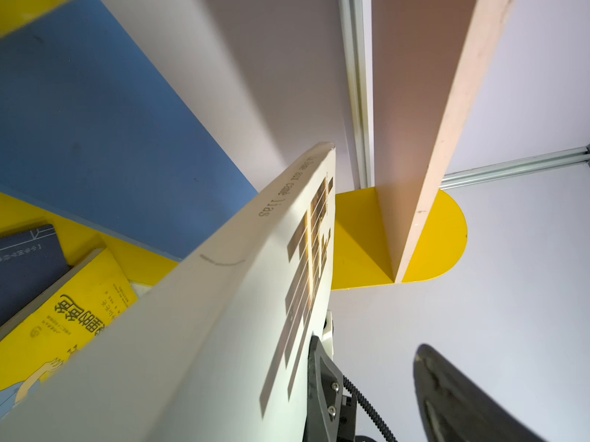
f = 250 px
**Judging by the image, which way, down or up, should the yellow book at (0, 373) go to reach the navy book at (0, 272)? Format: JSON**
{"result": "up"}

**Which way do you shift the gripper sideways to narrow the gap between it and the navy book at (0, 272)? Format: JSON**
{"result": "left"}

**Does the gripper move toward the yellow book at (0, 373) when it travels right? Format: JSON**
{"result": false}

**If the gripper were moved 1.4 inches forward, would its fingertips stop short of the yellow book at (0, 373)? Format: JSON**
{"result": true}

